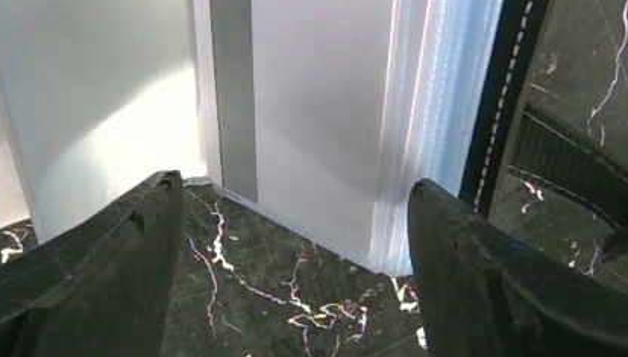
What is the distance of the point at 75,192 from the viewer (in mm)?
168

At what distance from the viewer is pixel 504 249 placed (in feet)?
0.335

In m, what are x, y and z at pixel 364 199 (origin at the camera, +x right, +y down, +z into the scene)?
(0.012, 0.005, 0.156)

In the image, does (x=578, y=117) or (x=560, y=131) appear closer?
(x=560, y=131)

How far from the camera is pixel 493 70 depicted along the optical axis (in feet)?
0.422

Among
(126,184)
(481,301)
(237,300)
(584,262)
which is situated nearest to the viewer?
(481,301)

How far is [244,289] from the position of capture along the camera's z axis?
0.239 m

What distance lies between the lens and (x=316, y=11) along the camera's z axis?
13.6 centimetres

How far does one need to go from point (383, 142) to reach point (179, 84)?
0.057 m

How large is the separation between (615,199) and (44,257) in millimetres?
103

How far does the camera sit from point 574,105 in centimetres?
24.2

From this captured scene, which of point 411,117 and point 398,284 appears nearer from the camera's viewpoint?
point 411,117

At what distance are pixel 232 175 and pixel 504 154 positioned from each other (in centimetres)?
7.7

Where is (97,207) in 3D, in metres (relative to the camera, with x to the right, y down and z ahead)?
(-0.057, 0.007, 0.175)

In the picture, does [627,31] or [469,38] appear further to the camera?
[627,31]

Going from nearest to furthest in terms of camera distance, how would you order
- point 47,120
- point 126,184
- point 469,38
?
point 469,38
point 47,120
point 126,184

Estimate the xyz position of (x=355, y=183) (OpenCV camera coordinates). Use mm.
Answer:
(10, 1, 155)

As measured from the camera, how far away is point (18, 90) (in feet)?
0.482

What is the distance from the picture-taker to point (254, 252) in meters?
0.229

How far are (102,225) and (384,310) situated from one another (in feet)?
0.606

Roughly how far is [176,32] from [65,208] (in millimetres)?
54

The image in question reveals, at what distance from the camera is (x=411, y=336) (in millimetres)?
298

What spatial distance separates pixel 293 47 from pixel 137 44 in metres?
0.040
